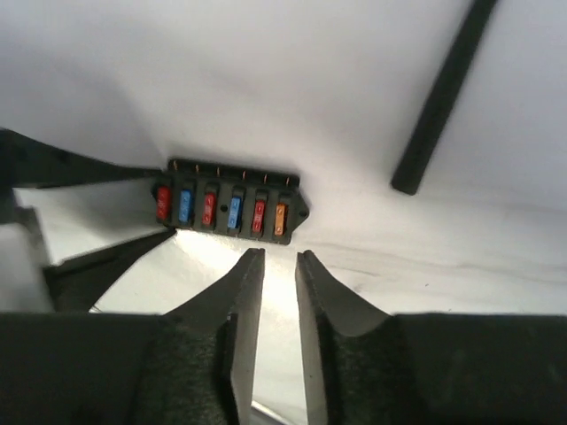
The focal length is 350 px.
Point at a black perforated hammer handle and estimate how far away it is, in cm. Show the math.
Pixel: (441, 99)
Edge pixels: (431, 88), (456, 99)
Apparent size = sqrt((456 - 431)^2 + (99 - 88)^2) = 27 px
Real size: about 1.7 cm
Distance = focal length * real size / apparent size = 350 * 1.7 / 27 = 22.0 cm
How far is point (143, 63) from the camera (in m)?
0.232
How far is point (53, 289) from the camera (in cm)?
16.1
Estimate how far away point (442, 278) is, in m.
0.261
